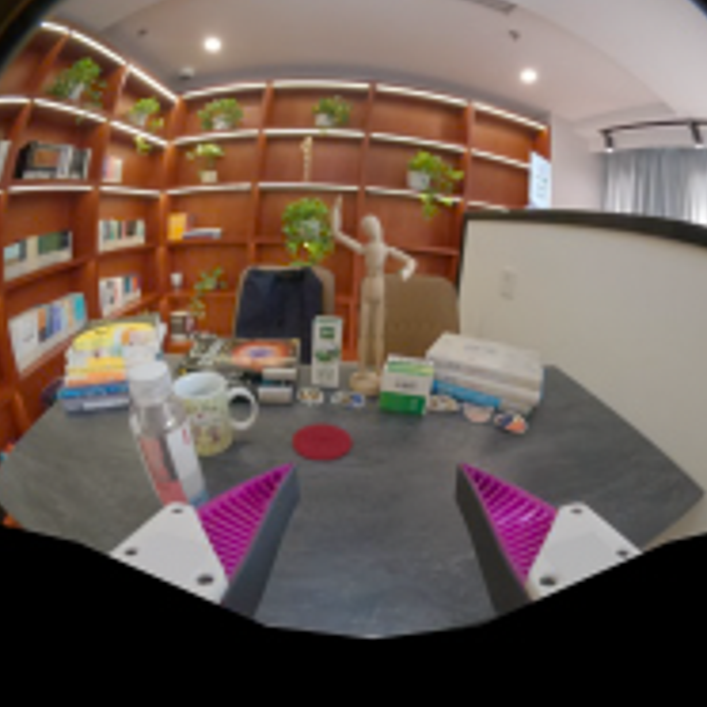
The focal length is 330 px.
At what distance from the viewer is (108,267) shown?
71.47 inches

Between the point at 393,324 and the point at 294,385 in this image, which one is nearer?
the point at 294,385

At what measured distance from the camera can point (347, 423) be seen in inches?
20.82

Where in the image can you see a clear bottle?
[161,435]

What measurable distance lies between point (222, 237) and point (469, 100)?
2.265m

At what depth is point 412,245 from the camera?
8.260ft

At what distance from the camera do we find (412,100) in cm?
204.5

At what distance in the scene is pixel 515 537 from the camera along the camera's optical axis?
83 mm

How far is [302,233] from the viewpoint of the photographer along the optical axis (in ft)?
7.343

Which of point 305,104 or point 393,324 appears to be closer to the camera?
point 393,324

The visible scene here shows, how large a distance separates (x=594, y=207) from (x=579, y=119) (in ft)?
2.778

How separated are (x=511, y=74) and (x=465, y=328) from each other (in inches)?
79.24

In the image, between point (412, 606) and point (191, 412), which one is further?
point (191, 412)

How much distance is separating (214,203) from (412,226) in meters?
1.613

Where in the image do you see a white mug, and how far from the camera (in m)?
[214,404], 0.404 m

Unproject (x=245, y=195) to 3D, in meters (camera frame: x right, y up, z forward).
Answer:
(-0.875, 1.228, 2.315)

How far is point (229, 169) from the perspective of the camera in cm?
220.0

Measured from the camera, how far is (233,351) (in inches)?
25.84

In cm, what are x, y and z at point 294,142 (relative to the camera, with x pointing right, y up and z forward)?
(-48.5, 162.1, 217.1)

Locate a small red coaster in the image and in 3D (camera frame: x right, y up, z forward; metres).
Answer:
(321, 446), at (-0.048, -0.134, 0.466)
